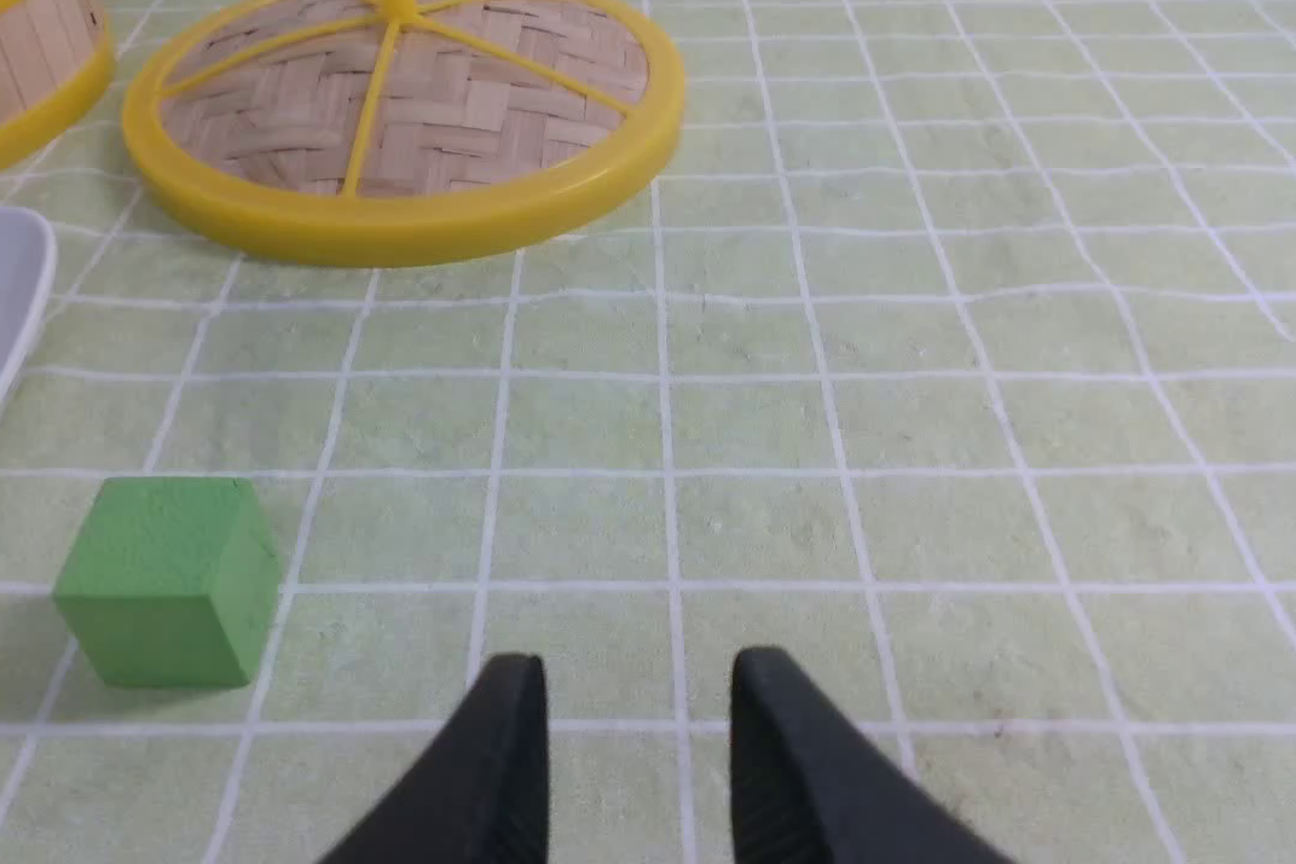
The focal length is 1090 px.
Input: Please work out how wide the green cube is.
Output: 50 millimetres
